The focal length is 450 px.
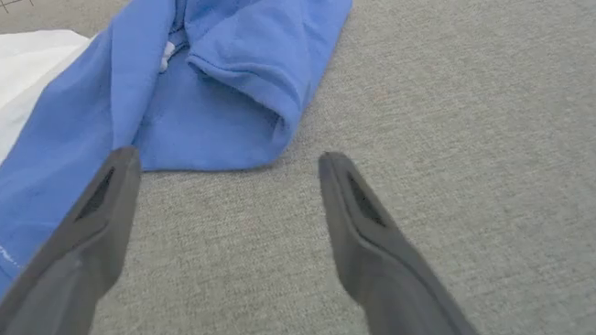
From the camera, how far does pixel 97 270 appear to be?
0.074m

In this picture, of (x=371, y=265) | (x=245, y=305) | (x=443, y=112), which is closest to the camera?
(x=371, y=265)

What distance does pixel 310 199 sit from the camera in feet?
0.535

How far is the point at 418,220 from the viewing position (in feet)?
0.519

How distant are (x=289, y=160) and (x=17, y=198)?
105mm

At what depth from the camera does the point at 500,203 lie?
16.4cm

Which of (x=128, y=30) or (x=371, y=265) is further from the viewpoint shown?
(x=128, y=30)

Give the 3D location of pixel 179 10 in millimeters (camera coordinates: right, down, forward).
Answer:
(-58, -78, 213)

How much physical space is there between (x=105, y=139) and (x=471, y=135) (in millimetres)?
144

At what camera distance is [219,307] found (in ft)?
0.453

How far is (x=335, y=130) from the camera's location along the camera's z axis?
185 millimetres

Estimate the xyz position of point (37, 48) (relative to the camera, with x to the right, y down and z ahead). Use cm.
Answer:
(-14.5, -6.6, 22.7)

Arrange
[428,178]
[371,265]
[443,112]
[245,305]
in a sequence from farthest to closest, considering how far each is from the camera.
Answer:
[443,112] > [428,178] > [245,305] > [371,265]

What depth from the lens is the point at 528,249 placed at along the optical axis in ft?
0.507

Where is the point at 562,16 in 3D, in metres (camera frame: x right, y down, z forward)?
(0.131, -0.077, 0.244)

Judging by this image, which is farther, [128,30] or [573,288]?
[128,30]

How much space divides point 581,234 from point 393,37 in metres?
0.117

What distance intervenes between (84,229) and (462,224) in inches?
4.78

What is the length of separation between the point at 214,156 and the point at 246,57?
0.136 feet

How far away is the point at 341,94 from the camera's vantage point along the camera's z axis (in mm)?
200

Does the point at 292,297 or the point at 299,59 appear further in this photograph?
the point at 299,59

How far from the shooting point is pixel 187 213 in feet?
0.526

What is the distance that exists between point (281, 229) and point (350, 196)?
0.066 metres
